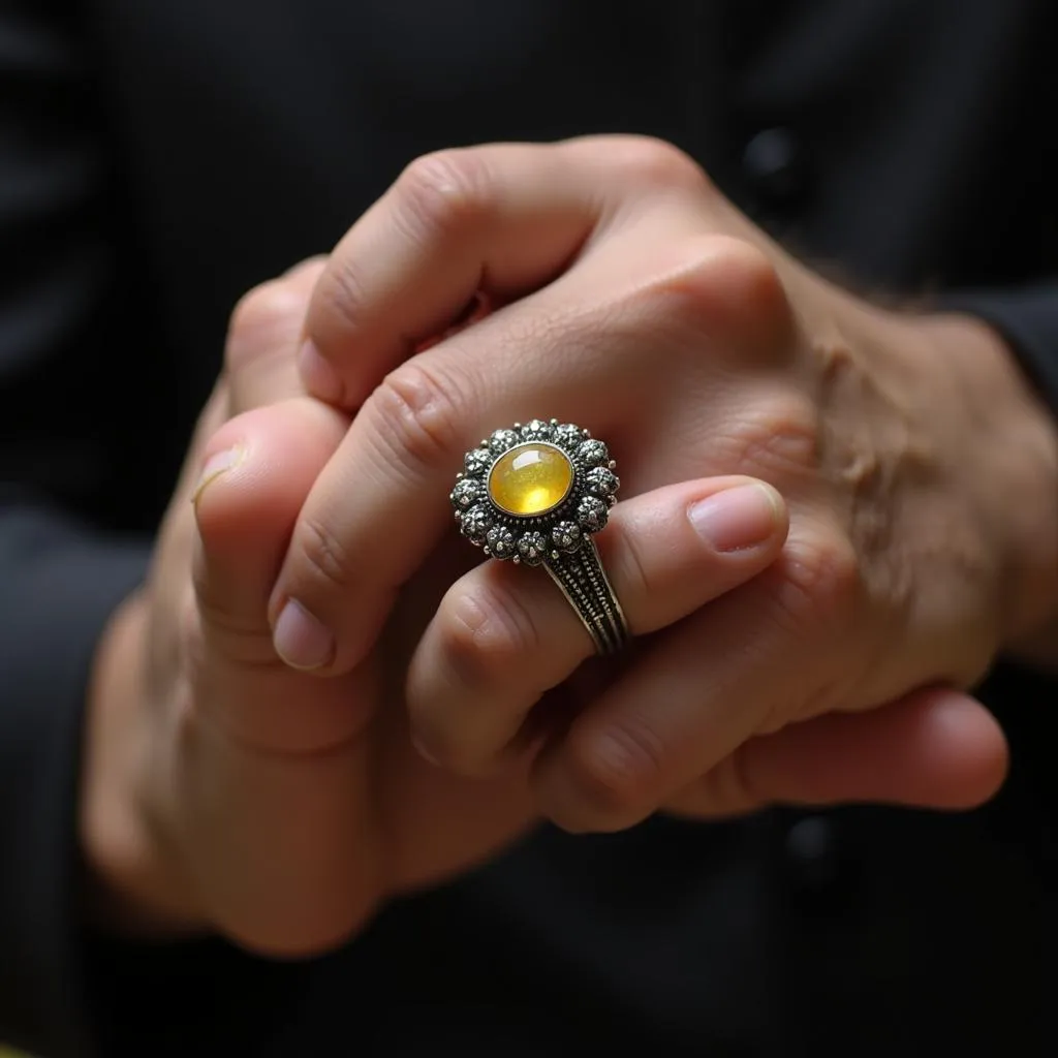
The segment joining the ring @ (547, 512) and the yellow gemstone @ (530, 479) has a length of 5 mm.
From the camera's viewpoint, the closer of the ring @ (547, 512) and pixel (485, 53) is the ring @ (547, 512).
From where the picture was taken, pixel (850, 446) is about 257 mm away.
